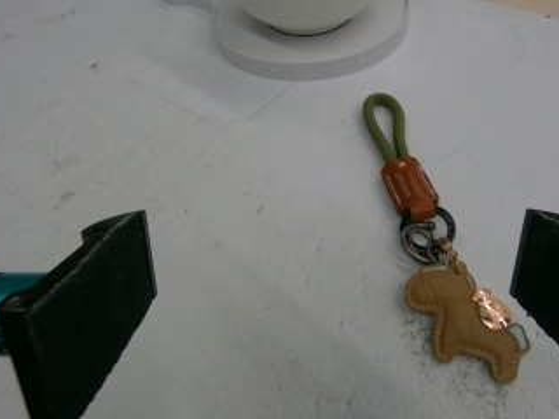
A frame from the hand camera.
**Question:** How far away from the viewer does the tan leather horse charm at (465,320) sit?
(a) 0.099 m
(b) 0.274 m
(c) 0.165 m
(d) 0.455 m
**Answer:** c

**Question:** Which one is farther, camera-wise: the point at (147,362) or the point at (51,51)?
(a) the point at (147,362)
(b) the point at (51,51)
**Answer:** b

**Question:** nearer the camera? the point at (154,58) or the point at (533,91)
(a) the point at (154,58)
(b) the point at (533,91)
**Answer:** b

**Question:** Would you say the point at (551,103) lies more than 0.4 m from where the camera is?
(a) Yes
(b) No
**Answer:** b

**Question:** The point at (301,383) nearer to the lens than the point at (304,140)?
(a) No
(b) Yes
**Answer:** b

